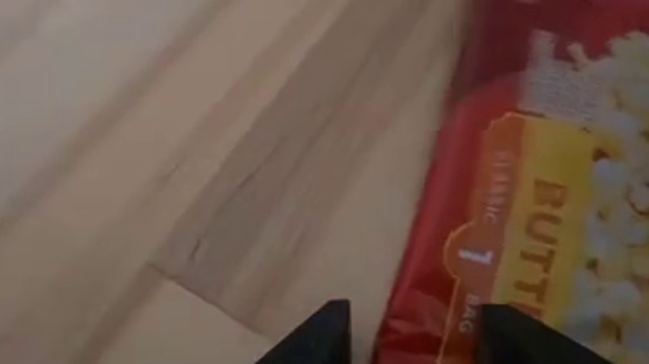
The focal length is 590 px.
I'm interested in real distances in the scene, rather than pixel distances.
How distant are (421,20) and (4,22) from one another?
0.290 ft

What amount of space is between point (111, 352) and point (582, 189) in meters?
0.088

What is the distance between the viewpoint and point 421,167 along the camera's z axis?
4.72 inches

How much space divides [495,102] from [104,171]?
2.99 inches

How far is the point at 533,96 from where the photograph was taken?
112 mm

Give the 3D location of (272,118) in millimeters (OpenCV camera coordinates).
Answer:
(-10, -13, 123)

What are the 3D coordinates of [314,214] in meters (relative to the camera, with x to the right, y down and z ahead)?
(-0.002, 0.006, 0.114)

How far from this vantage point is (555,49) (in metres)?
0.117

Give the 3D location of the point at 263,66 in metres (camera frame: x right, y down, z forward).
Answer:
(-0.013, -0.024, 0.128)

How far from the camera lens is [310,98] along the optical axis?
12.5 cm

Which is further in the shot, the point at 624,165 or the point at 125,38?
the point at 125,38

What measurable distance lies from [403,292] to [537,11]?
0.217 ft

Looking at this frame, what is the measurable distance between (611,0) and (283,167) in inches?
3.06

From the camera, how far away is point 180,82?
0.125 m

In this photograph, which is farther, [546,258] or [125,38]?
[125,38]

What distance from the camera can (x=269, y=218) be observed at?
114 mm

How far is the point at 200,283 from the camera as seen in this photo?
4.23 inches

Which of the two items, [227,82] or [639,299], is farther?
[227,82]

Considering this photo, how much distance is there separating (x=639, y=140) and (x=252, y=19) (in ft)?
0.275

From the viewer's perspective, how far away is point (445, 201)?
0.106m

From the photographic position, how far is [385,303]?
10.6 centimetres
